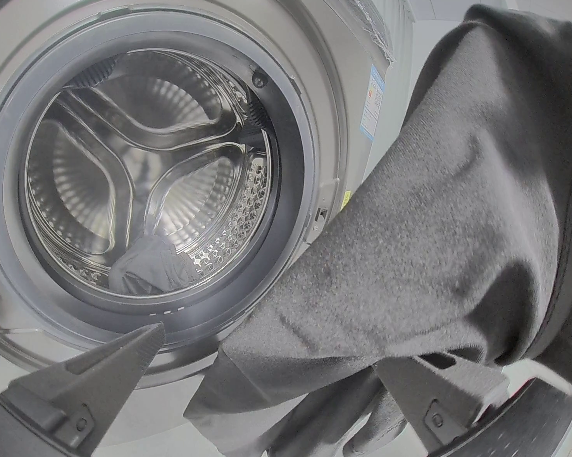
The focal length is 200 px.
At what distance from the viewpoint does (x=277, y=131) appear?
0.23 metres

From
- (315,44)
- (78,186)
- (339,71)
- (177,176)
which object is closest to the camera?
(315,44)

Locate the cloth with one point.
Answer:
[457, 222]

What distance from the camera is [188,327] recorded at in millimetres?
212

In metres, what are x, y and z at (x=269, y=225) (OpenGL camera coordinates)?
(-0.024, 0.004, -0.300)

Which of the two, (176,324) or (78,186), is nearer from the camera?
(176,324)

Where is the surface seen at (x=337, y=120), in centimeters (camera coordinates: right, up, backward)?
(6.9, 13.8, -24.0)

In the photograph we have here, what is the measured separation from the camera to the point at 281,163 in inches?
10.11

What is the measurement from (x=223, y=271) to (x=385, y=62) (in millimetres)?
438

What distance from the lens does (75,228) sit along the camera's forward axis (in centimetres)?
26.0

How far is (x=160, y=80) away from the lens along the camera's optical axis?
275 millimetres

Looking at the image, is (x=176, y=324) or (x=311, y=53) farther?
(x=176, y=324)

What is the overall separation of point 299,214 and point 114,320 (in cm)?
25.2

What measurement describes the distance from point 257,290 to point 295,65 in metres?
0.27

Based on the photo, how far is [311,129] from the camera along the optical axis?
21.0 centimetres

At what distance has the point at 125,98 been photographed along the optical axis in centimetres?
25.0

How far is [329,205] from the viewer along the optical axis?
0.30 meters

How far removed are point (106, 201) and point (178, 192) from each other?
0.15 metres

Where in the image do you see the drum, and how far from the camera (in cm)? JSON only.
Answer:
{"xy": [139, 160], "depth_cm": 30.9}
